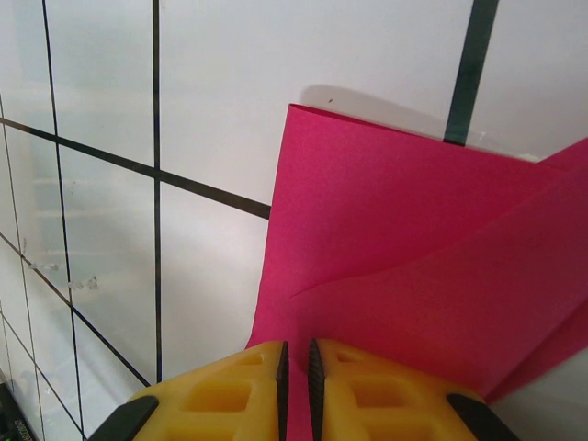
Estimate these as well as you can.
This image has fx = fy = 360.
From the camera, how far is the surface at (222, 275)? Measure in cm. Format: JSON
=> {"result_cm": 11.5}
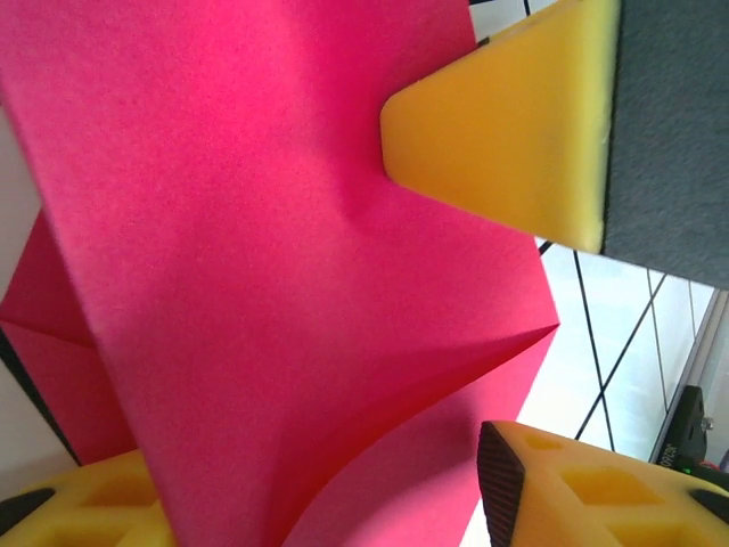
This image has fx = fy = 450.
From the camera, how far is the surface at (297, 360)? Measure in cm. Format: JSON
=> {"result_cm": 7.5}
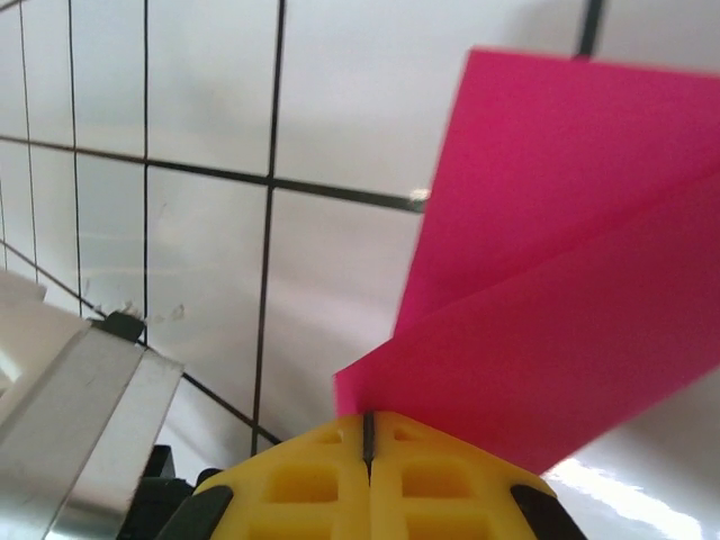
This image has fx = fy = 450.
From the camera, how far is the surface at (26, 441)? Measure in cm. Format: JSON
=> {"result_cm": 7.0}
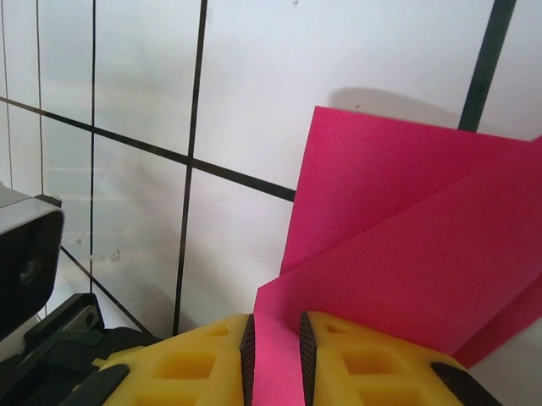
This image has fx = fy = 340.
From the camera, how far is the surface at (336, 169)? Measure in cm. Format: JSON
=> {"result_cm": 9.3}
